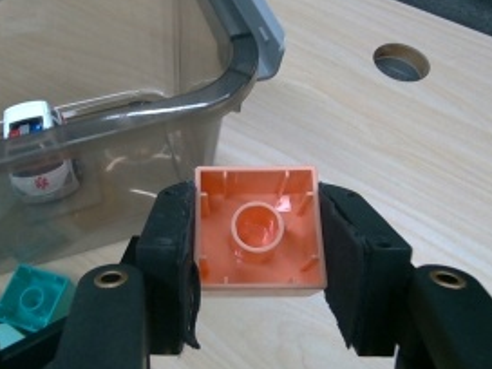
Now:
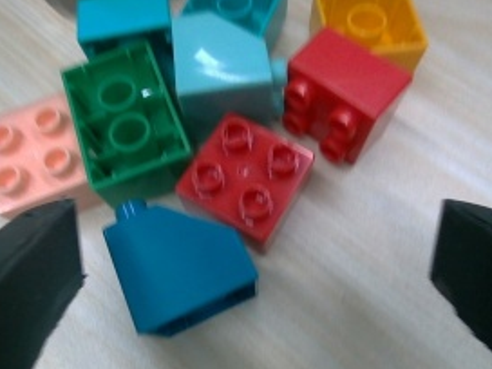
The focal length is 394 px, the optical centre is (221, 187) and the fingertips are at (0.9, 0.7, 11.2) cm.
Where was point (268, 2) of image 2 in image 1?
[53, 299]
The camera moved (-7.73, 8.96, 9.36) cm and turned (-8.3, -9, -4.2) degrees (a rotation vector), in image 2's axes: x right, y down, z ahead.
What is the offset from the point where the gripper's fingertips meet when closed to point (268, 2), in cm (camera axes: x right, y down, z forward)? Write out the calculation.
In image 1: (53, 299)
Lens distortion: small
Corrected for the turn = (53, 299) rotated by (8.3, 9, 4.2) degrees = (121, 226)
Disparity in y = 226 − 2 = 224 px
Pixels from centre = 226 − 187 = 39 px
Depth = (focal length × move down − pixels from centre × move ahead) ÷ disparity = (394 × 8.96 − 39 × 9.36) ÷ 224 = (3530.24 − 365.04) ÷ 224 = 3165.2 ÷ 224 = 14.1 cm
Right of the camera = (x − centre x) × depth ÷ focal length = (268 − 221) × 14.1 ÷ 394 = 1.7 cm
Down from the camera = (y − centre y) × depth ÷ focal length = (2 − 187) × 14.1 ÷ 394 = -6.6 cm
From the fingertips = (right, down, depth) − fingertips = (1.7, -6.6, 14.1) − (0.9, 0.7, 11.2) = (0.8, -7.3, 2.9) cm
Would closing now pinch that exact spot? no
